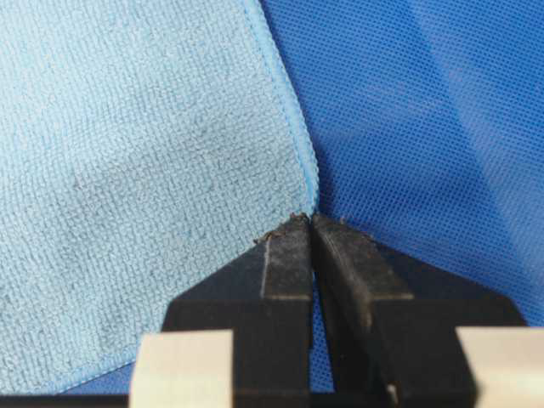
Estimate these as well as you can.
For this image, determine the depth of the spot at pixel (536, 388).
7.7 centimeters
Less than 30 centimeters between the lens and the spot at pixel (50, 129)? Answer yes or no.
yes
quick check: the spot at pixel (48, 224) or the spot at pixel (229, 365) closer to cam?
the spot at pixel (229, 365)
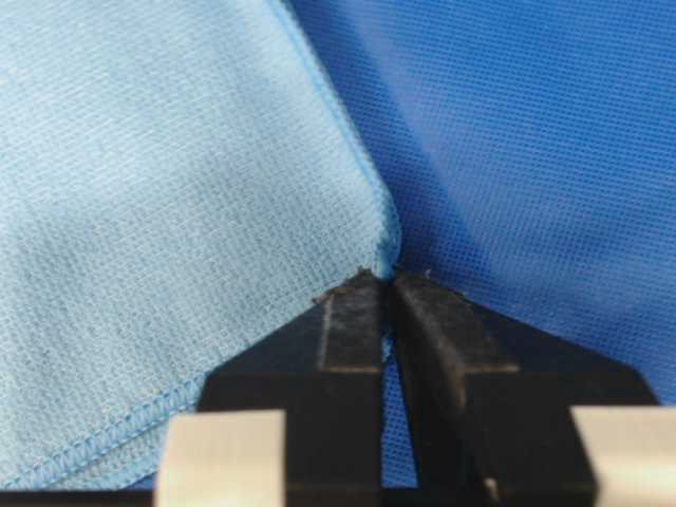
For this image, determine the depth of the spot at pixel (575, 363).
9.5 centimeters
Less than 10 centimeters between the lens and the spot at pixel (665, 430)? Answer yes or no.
yes
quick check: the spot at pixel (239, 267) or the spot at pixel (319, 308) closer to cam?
the spot at pixel (319, 308)
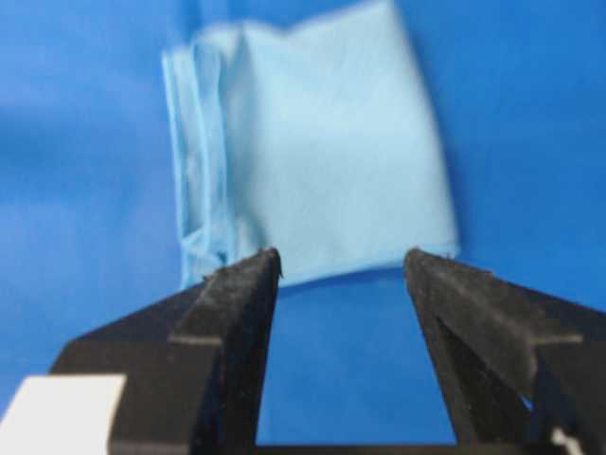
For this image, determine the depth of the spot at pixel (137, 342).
8.5 centimeters
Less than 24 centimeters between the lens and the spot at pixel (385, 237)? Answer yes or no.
no
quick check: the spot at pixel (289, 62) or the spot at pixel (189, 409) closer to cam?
the spot at pixel (189, 409)
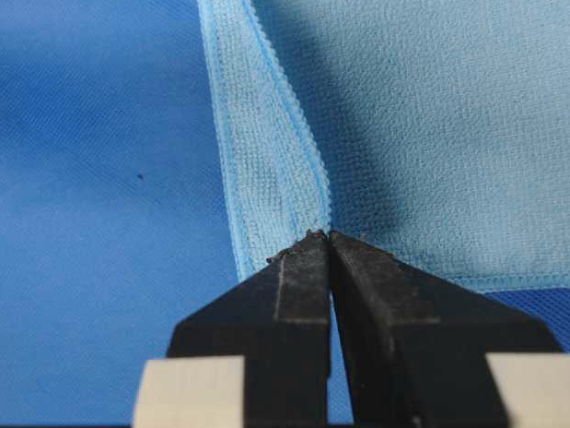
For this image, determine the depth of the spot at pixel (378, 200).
18.1 centimeters
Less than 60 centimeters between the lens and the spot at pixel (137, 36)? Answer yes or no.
yes
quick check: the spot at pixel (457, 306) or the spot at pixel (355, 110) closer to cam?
the spot at pixel (457, 306)
